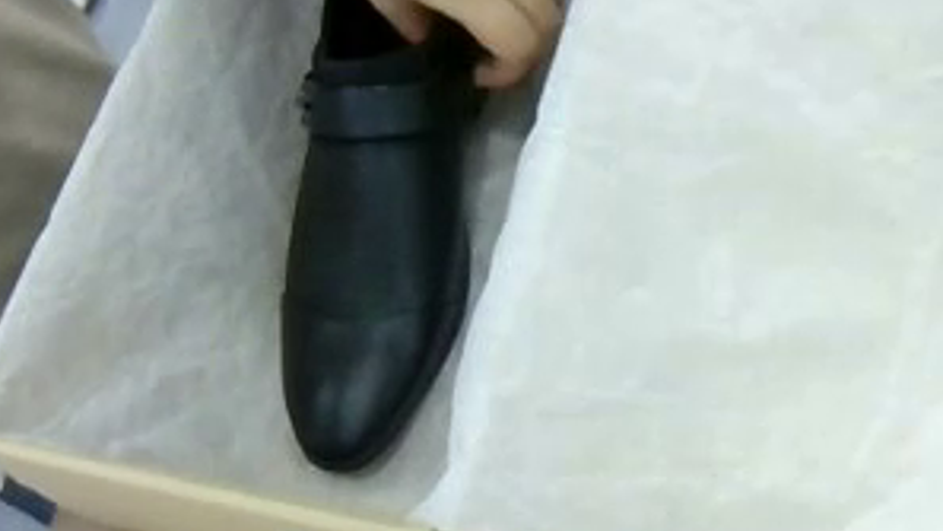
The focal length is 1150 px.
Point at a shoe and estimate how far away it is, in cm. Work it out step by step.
Pixel: (376, 297)
Edges: (294, 218), (465, 234)
Size in pixels = sqrt((465 - 294)^2 + (234 - 218)^2) = 172 px
True size ≈ 7.7 cm
Depth = focal length * true size / size in pixels = 1150 * 7.7 / 172 = 51.5 cm
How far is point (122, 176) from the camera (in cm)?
49.4
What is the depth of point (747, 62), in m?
0.447
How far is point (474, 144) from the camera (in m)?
0.565
